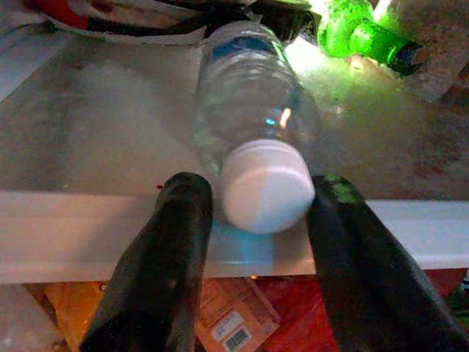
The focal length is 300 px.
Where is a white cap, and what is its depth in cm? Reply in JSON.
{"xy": [266, 179], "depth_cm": 8.5}
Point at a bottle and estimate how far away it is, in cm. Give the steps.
Location: (349, 32)
Edges: (320, 20), (420, 47)
Size in pixels = sqrt((420 - 320)^2 + (47 - 20)^2) = 104 px
Real size: about 10.8 cm
Depth = focal length * real size / size in pixels = 300 * 10.8 / 104 = 31.2 cm
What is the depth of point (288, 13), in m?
0.306
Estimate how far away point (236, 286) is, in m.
0.258
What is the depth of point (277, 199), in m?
0.088
